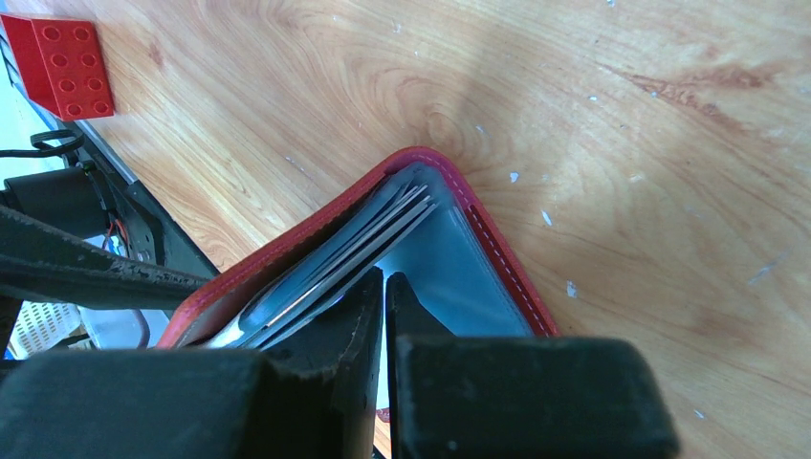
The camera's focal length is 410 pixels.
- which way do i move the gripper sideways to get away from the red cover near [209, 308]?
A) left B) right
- B)
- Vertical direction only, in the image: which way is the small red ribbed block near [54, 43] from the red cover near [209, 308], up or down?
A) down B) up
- B)
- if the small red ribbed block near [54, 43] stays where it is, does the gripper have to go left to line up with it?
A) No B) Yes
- B)
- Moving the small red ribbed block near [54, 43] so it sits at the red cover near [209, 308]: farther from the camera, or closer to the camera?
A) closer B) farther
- A)
